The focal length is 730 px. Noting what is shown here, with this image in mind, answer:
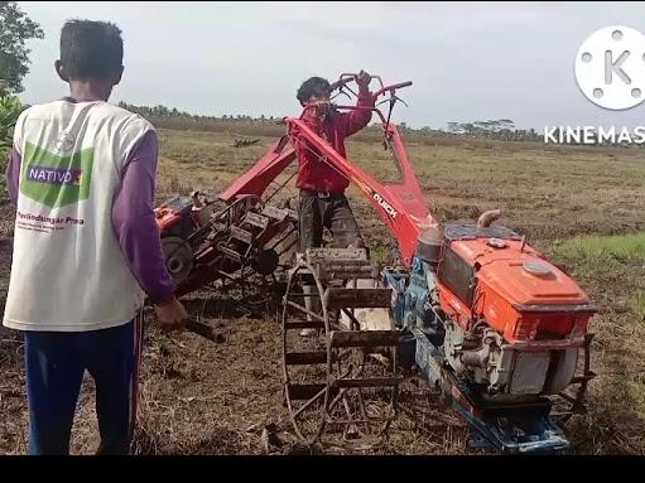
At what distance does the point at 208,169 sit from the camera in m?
12.8

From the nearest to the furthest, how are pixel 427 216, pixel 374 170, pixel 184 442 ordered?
pixel 184 442, pixel 427 216, pixel 374 170

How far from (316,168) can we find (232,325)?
53.4 inches

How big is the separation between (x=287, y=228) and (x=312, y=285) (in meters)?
1.24

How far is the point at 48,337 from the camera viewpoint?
2290mm

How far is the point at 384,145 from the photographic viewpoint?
17.1 feet

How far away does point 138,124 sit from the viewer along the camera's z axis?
2249mm

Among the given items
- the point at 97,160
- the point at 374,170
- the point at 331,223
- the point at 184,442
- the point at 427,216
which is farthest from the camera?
the point at 374,170

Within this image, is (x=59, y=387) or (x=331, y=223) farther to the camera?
(x=331, y=223)

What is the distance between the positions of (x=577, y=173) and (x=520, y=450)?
15.0 metres

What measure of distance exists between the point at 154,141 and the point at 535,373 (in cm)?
202

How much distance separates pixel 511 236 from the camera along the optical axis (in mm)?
3970

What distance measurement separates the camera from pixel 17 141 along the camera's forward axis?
2307mm

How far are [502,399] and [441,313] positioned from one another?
2.18 feet

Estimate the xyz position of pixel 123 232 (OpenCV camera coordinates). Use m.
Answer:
(-0.61, -0.03, 2.20)

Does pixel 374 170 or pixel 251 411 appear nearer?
pixel 251 411

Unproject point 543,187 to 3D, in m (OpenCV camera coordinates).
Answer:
(4.49, -1.11, 14.95)

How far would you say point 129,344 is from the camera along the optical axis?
242 centimetres

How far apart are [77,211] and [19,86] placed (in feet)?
18.8

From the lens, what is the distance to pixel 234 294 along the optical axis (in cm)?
625

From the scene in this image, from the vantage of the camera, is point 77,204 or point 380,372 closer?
point 77,204

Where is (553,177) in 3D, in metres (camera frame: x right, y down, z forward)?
(5.07, -1.42, 16.15)

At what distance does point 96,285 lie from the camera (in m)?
2.27
